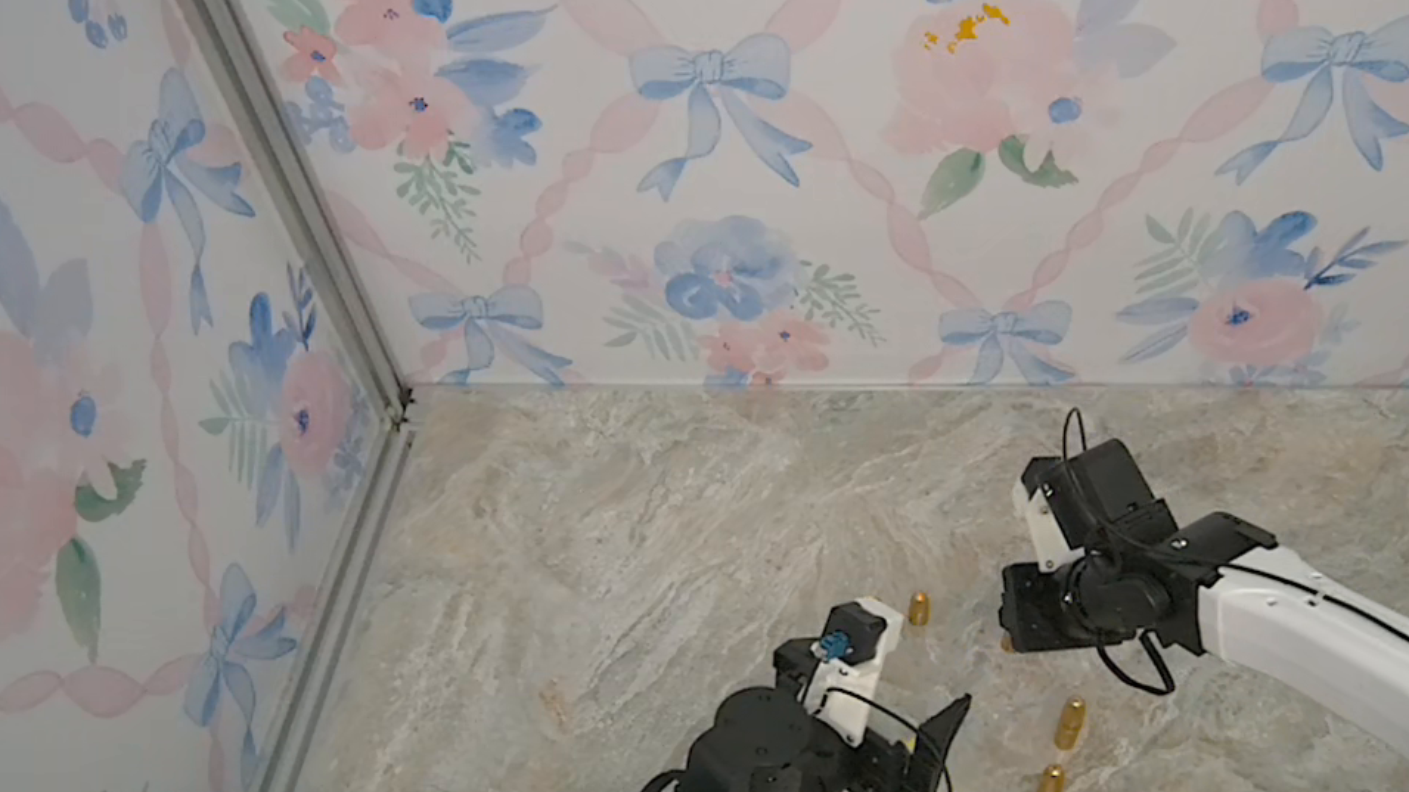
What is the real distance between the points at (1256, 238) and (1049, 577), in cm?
51.2
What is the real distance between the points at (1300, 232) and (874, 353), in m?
0.458
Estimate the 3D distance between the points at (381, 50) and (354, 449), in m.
0.440
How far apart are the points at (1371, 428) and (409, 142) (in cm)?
103.2
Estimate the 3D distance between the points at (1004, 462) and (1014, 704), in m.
0.293
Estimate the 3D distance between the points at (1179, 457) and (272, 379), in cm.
91.1
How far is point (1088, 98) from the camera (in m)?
1.000
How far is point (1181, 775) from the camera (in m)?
0.955
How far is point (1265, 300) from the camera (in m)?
1.178
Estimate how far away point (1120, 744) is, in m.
0.970
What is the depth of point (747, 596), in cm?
106.6
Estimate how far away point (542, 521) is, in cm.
112.3
